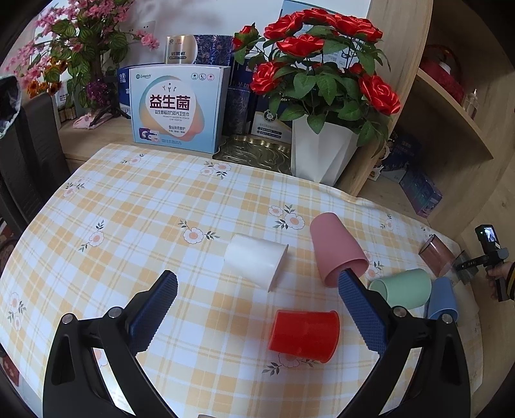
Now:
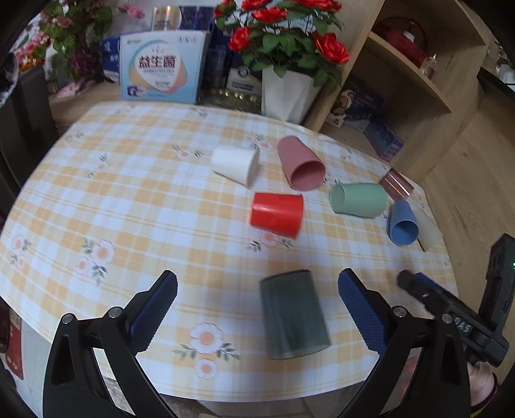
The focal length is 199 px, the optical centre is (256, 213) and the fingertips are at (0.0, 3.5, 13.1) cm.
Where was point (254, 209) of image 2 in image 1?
[276, 337]
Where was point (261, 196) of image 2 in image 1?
[286, 320]
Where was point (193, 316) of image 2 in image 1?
out of view
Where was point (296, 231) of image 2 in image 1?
[327, 356]
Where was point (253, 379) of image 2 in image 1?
out of view
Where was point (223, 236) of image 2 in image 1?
[235, 358]
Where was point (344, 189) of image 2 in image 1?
[387, 285]
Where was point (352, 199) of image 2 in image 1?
[395, 294]
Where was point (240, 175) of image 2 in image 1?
[262, 280]
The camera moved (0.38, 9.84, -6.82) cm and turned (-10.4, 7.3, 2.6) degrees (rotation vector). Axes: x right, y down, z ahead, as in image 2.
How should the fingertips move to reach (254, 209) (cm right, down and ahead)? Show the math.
In image 1: (276, 337)
Lens distortion: too large to triangulate
Estimated depth ≈ 26.0 cm
Right of the camera = (x - centre x) · depth / focal length = (254 - 256) · 26.0 / 199 = -0.3 cm
Down from the camera = (y - centre y) · depth / focal length = (209 - 213) · 26.0 / 199 = -0.5 cm
From the fingertips = (right, down, depth) - fingertips = (-0.3, -0.5, 26.0) - (0.0, 3.5, 13.1) = (-0.3, -4.0, 12.9) cm
Would closing now pinch that exact spot? no
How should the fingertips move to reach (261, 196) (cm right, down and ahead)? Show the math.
In image 1: (286, 320)
Lens distortion: too large to triangulate
Estimated depth ≈ 26.8 cm
Right of the camera = (x - centre x) · depth / focal length = (261 - 256) · 26.8 / 199 = 0.7 cm
Down from the camera = (y - centre y) · depth / focal length = (196 - 213) · 26.8 / 199 = -2.3 cm
From the fingertips = (right, down, depth) - fingertips = (0.7, -2.3, 26.8) - (0.0, 3.5, 13.1) = (0.7, -5.8, 13.7) cm
Would closing now pinch that exact spot? no
